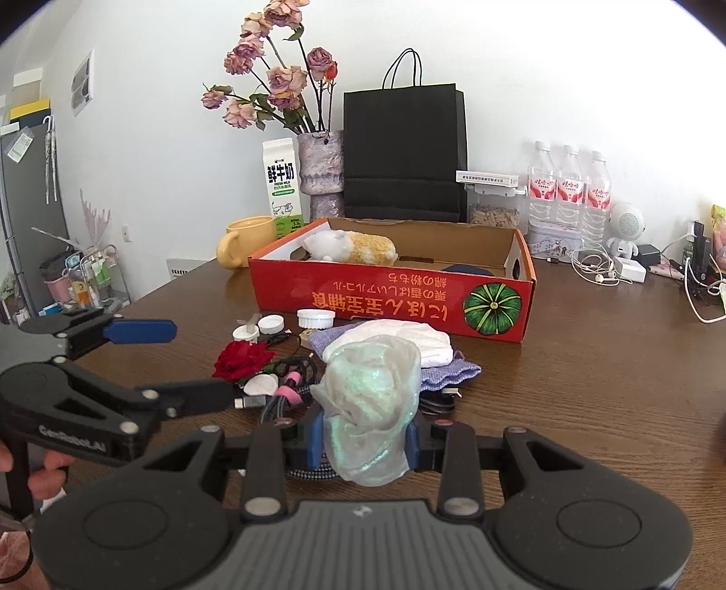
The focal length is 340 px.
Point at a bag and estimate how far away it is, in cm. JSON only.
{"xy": [404, 144], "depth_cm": 59.9}
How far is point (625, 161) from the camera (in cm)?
48.8
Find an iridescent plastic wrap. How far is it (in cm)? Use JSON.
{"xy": [366, 394], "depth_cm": 12.1}
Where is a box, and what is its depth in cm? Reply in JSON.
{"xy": [465, 304], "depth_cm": 32.7}
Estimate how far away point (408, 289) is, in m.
0.34
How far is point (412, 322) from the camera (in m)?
0.33
